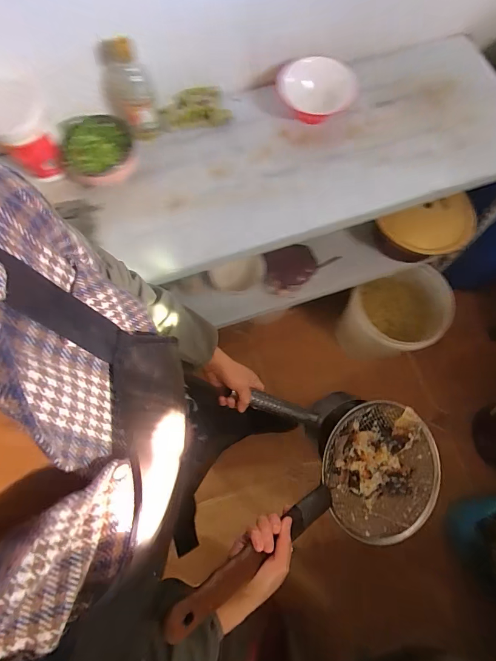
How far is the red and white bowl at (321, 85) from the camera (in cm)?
77.9
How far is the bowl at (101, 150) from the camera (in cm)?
71.8
